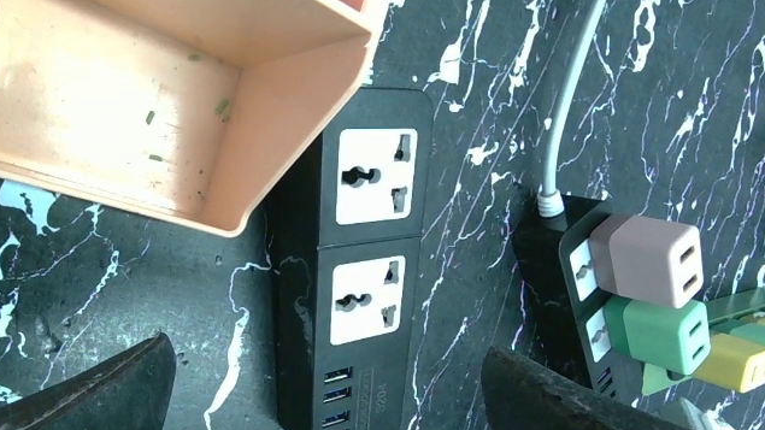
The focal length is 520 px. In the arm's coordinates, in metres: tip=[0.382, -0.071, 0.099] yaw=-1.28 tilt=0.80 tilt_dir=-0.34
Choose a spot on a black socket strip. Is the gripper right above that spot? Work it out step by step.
Black socket strip: pixel (566, 292)
Where the gripper would land: (223, 283)
Offset right in the image ≈ 0.187 m
Offset up in the image ≈ -0.023 m
Image right, in the arm's axes = (cos(yaw), sin(yaw)) = (cos(-1.28), sin(-1.28)) = (0.287, -0.958)
Image up, in the arm's axes = (-sin(yaw), cos(yaw)) = (0.958, 0.287)
Move = offset right × image right + offset up × image up = 0.187 × (0.287, -0.958) + (-0.023) × (0.958, 0.287) = (0.032, -0.186) m
Goal = tip + move = (0.382, -0.071) + (0.032, -0.186) = (0.414, -0.257) m
Distance to move = √(0.032² + (-0.186)²) = 0.189 m
Lined up (within 0.02 m)? 0.189 ≥ 0.02, so no
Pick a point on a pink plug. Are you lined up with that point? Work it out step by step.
Pink plug: pixel (643, 258)
Where the gripper would land: (223, 283)
Offset right in the image ≈ 0.197 m
Offset up in the image ≈ 0.002 m
Image right, in the arm's axes = (cos(yaw), sin(yaw)) = (cos(-1.28), sin(-1.28)) = (0.287, -0.958)
Image up, in the arm's axes = (-sin(yaw), cos(yaw)) = (0.958, 0.287)
Move = offset right × image right + offset up × image up = 0.197 × (0.287, -0.958) + 0.002 × (0.958, 0.287) = (0.058, -0.188) m
Goal = tip + move = (0.382, -0.071) + (0.058, -0.188) = (0.440, -0.259) m
Distance to move = √(0.058² + (-0.188)²) = 0.197 m
Lined up (within 0.02 m)? 0.197 ≥ 0.02, so no
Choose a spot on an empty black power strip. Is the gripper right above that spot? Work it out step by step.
Empty black power strip: pixel (351, 280)
Where the gripper would land: (223, 283)
Offset right in the image ≈ 0.037 m
Offset up in the image ≈ 0.005 m
Image right, in the arm's axes = (cos(yaw), sin(yaw)) = (cos(-1.28), sin(-1.28)) = (0.287, -0.958)
Image up, in the arm's axes = (-sin(yaw), cos(yaw)) = (0.958, 0.287)
Move = offset right × image right + offset up × image up = 0.037 × (0.287, -0.958) + 0.005 × (0.958, 0.287) = (0.015, -0.034) m
Goal = tip + move = (0.382, -0.071) + (0.015, -0.034) = (0.397, -0.105) m
Distance to move = √(0.015² + (-0.034)²) = 0.037 m
Lined up (within 0.02 m)? 0.037 ≥ 0.02, so no
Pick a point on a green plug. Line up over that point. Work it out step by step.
Green plug: pixel (663, 333)
Where the gripper would land: (223, 283)
Offset right in the image ≈ 0.221 m
Offset up in the image ≈ -0.042 m
Image right, in the arm's axes = (cos(yaw), sin(yaw)) = (cos(-1.28), sin(-1.28)) = (0.287, -0.958)
Image up, in the arm's axes = (-sin(yaw), cos(yaw)) = (0.958, 0.287)
Move = offset right × image right + offset up × image up = 0.221 × (0.287, -0.958) + (-0.042) × (0.958, 0.287) = (0.023, -0.224) m
Goal = tip + move = (0.382, -0.071) + (0.023, -0.224) = (0.405, -0.295) m
Distance to move = √(0.023² + (-0.224)²) = 0.225 m
Lined up before the move (within 0.02 m)? 0.225 ≥ 0.02, so no
